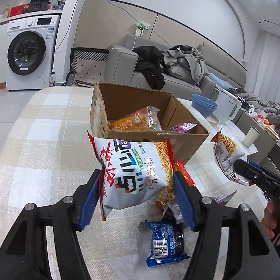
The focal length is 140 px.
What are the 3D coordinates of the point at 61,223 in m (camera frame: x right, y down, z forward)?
(-0.042, 0.046, 0.057)

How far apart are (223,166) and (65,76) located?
88.62 inches

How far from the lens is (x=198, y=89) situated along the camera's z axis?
2.125 metres

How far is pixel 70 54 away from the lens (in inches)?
72.70

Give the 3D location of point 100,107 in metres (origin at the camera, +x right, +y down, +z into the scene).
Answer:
(-0.079, -0.065, 0.265)

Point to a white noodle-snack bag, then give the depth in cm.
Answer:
(134, 173), 11.6 cm

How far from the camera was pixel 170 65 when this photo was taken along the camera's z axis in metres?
2.070

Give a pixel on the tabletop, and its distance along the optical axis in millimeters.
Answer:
(35, 152), 264 millimeters

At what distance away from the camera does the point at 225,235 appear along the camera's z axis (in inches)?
9.37

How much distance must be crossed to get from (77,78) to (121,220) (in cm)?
250.0

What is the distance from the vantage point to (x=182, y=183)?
10.6cm

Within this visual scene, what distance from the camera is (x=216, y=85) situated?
236.6 cm

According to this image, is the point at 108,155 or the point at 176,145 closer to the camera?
the point at 108,155

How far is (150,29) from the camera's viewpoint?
1.982 metres

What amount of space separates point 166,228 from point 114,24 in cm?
269.0

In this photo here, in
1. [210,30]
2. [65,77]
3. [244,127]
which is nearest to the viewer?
[244,127]

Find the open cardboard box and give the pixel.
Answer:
(141, 120)

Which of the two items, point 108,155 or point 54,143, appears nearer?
point 108,155

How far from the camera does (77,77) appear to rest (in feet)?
7.035

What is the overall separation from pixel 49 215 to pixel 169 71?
95.13 inches
